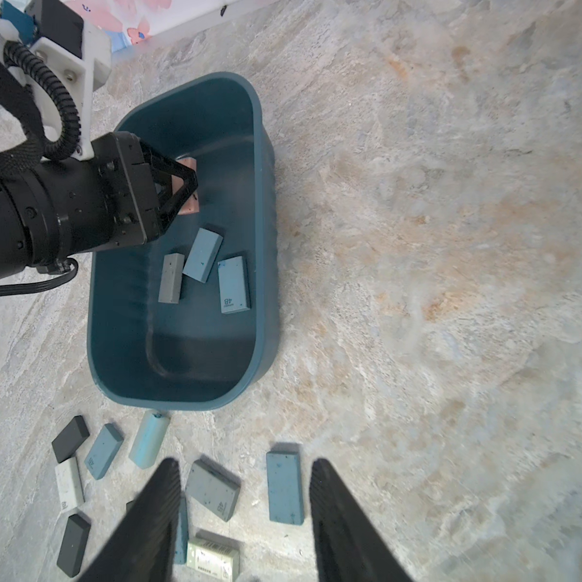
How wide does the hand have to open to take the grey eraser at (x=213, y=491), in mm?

28 millimeters

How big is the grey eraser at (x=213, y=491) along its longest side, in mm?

45 millimeters

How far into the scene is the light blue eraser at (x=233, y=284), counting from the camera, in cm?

28.5 centimeters

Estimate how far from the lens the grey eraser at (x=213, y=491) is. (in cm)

26.6 centimeters

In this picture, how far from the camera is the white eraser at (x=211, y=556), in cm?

25.6 centimeters

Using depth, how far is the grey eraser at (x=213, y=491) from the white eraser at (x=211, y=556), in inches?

1.7 inches

